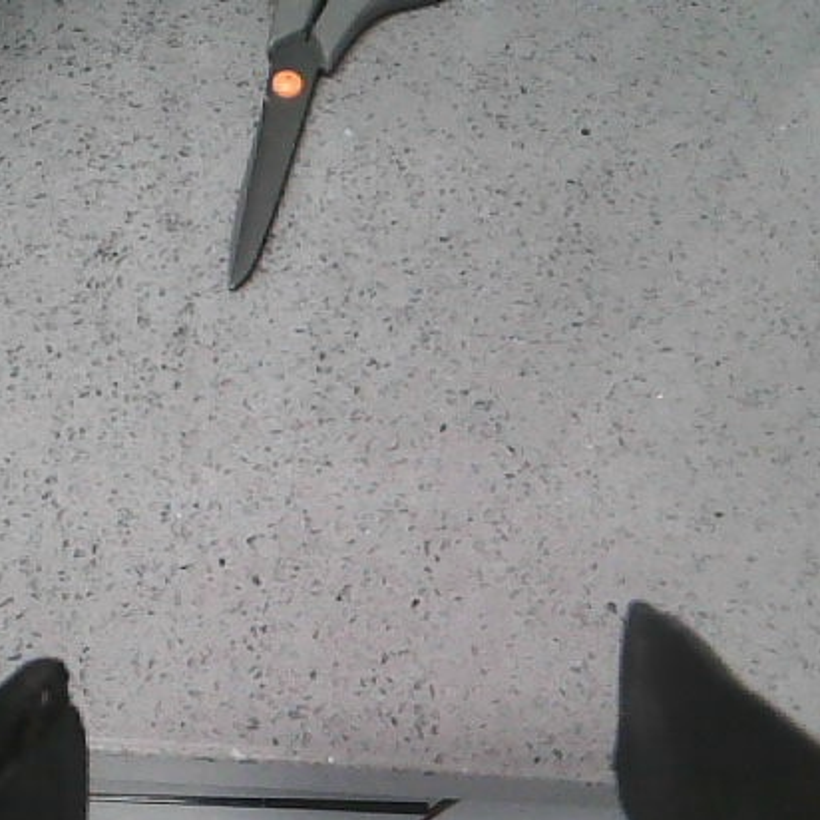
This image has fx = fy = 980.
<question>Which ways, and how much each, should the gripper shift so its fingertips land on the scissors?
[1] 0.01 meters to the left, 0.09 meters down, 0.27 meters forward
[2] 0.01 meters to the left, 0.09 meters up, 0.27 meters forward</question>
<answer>2</answer>
